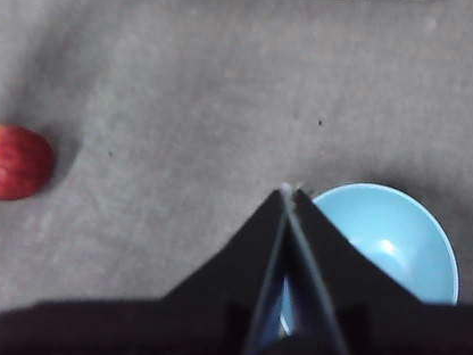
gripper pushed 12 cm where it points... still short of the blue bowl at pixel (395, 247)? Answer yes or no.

yes

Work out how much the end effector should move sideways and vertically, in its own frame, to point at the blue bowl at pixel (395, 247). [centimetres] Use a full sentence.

Move the gripper 7.8 cm to the right and 16.5 cm down.

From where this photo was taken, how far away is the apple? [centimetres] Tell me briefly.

It's about 48.4 cm away.

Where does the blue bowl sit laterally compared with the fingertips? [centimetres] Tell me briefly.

About 7.8 cm to the right, I think.

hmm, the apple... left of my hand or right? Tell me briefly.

Pretty sure it's left.

